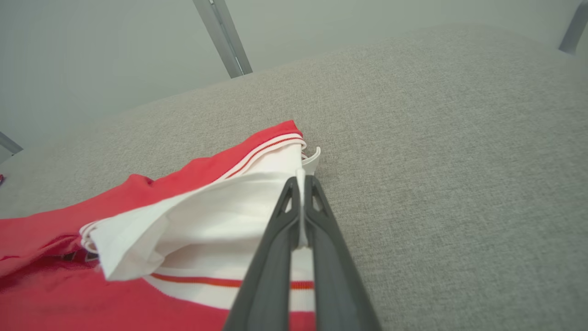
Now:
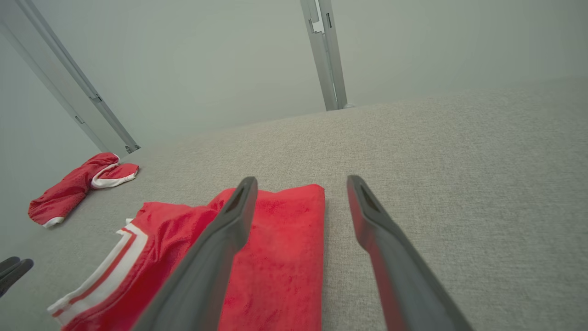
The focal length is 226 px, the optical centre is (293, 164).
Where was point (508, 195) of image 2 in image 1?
[337, 144]
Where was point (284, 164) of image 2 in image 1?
[152, 147]
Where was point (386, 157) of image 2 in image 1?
[247, 124]
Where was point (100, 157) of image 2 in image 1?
out of view
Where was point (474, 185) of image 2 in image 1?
[312, 140]
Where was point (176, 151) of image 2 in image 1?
[47, 150]
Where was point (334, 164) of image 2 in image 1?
[199, 139]
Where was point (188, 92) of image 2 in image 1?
[71, 81]
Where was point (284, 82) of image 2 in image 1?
[182, 59]
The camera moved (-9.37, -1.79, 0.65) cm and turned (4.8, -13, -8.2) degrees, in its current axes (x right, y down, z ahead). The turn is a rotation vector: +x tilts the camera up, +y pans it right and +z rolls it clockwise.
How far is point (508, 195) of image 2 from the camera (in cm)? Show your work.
Match in image 1: (337, 144)
Lens distortion: too large to triangulate
Depth by eye ≈ 17.9 cm
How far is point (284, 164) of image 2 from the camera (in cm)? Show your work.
Match in image 1: (152, 147)
Lens distortion: small
Corrected for the turn = (152, 147) rotated by (-4.8, 13, 8.2) degrees = (218, 152)
Shift in x = 218 - 284 = -66 px
Pixels from centre = 218 - 293 = -75 px
Depth = (focal length · move right - pixels from centre · move ahead) / shift = (226 · (-9.37) - (-75) · 0.65) / (-66) = (-2117.62 - (-48.75)) / (-66) = -2068.87 / (-66) = 31.3 cm
